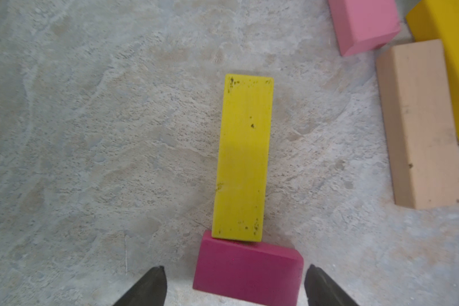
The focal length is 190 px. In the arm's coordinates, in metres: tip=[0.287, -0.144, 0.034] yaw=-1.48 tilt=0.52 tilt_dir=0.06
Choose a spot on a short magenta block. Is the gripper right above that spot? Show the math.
Short magenta block: pixel (250, 272)
Going straight down, the gripper lands at: (236, 269)
Gap right in the picture ~ 0.007 m
Gap up in the picture ~ -0.001 m
Picture right, in the arm's axes = (cos(yaw), sin(yaw)) = (cos(-1.48), sin(-1.48)) = (0.091, -0.996)
Picture up, in the arm's axes = (-sin(yaw), cos(yaw)) = (0.996, 0.091)
Move = gap right * picture right + gap up * picture up = 0.007 * (0.091, -0.996) + (-0.001) * (0.996, 0.091) = (0.000, -0.007) m
Target = tip + move = (0.287, -0.144) + (0.000, -0.007) = (0.287, -0.151) m
Distance to move = sqrt(0.000**2 + (-0.007)**2) = 0.007 m
Lined up (within 0.02 m)? 0.007 < 0.02, so yes
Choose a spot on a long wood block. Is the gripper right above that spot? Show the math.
Long wood block: pixel (412, 76)
Going straight down, the gripper lands at: (236, 269)
Gap right in the picture ~ 0.098 m
Gap up in the picture ~ 0.097 m
Picture right, in the arm's axes = (cos(yaw), sin(yaw)) = (cos(-1.48), sin(-1.48)) = (0.091, -0.996)
Picture up, in the arm's axes = (-sin(yaw), cos(yaw)) = (0.996, 0.091)
Move = gap right * picture right + gap up * picture up = 0.098 * (0.091, -0.996) + 0.097 * (0.996, 0.091) = (0.106, -0.089) m
Target = tip + move = (0.287, -0.144) + (0.106, -0.089) = (0.393, -0.233) m
Distance to move = sqrt(0.106**2 + (-0.089)**2) = 0.138 m
Lined up (within 0.02 m)? 0.138 >= 0.02, so no
